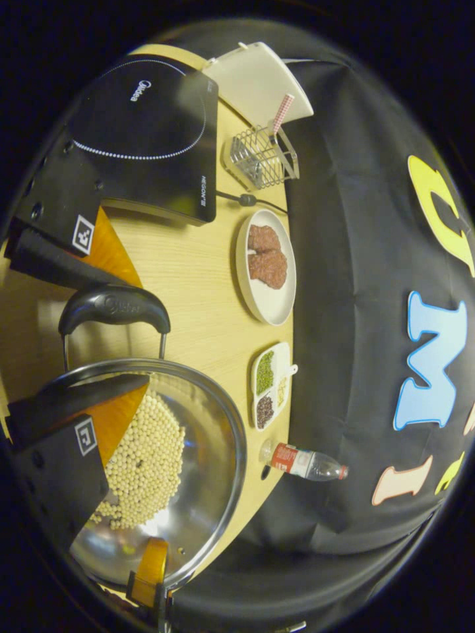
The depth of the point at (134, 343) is 176 millimetres.
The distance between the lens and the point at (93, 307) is 81 millimetres.
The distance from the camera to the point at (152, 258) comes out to 193 millimetres.
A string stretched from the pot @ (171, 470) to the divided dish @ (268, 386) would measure 250 millimetres.
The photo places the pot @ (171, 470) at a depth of 186 millimetres.
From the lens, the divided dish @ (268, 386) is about 375 millimetres away.
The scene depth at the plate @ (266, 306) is 384 millimetres.
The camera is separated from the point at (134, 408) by 110 millimetres.
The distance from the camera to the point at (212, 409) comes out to 181 millimetres.
